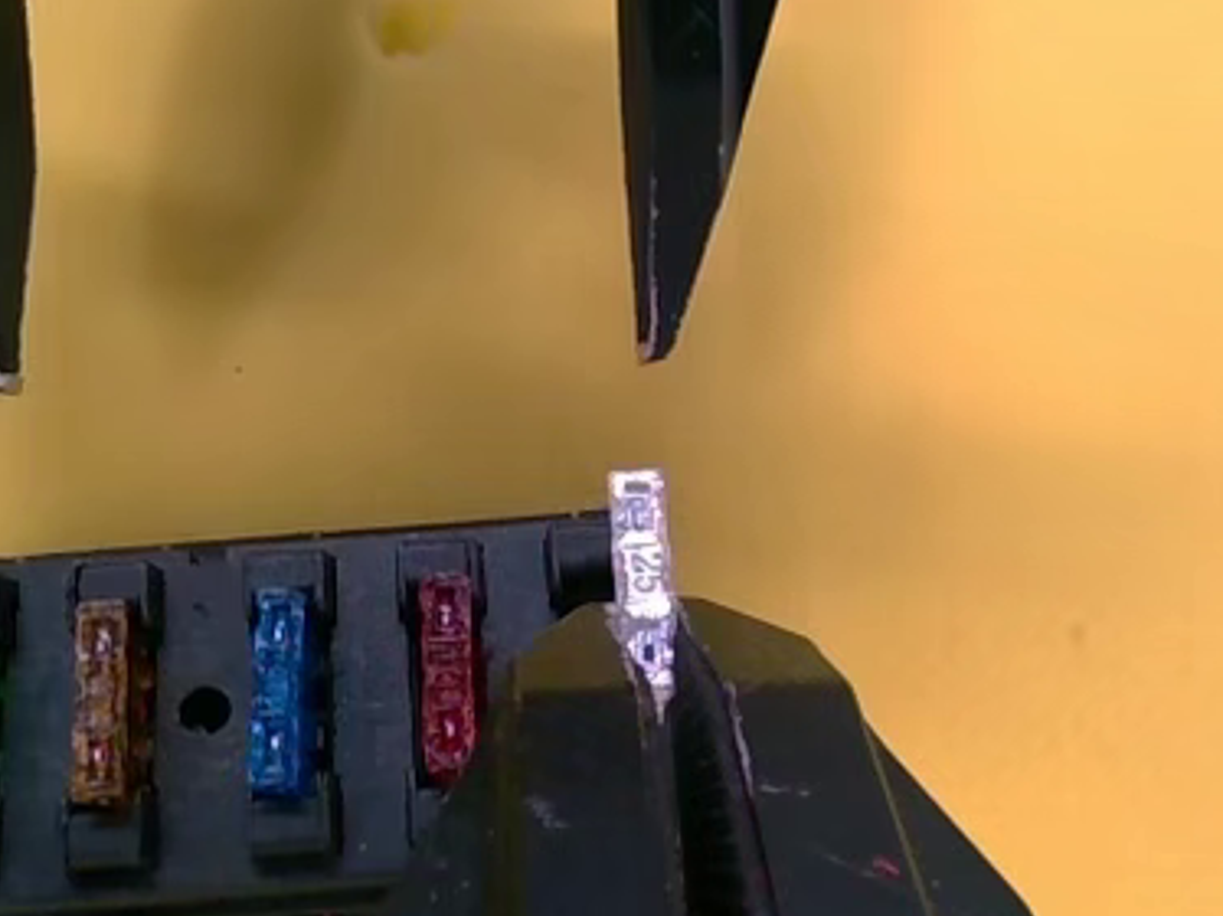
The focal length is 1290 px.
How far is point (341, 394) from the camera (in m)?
0.162
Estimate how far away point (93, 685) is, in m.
0.116
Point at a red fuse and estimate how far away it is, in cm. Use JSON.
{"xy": [449, 655], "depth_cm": 11.6}
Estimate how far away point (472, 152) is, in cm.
17.5
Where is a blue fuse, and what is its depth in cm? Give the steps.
Position in the image: (282, 619)
Endpoints: (280, 799), (289, 590)
Size in the image = √((289 - 280)² + (799 - 590)²) = 209 px
Real size ≈ 1.9 cm
Depth = focal length × real size / size in the image = 1290 × 1.9 / 209 = 11.7 cm
